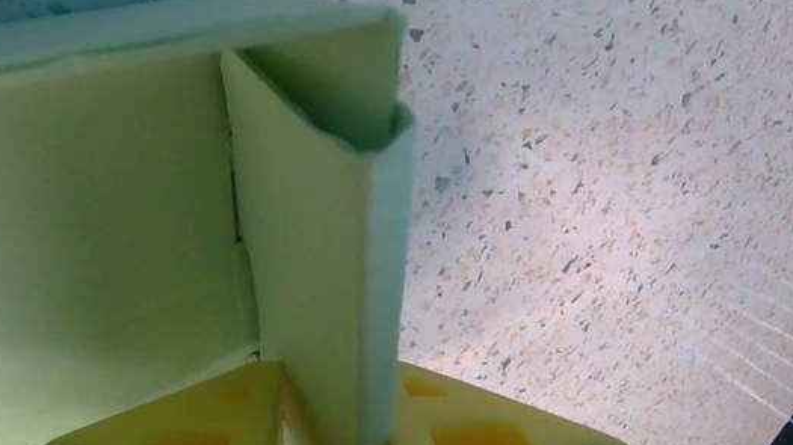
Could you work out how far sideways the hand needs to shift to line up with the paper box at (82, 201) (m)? 0.032 meters to the left, roughly.
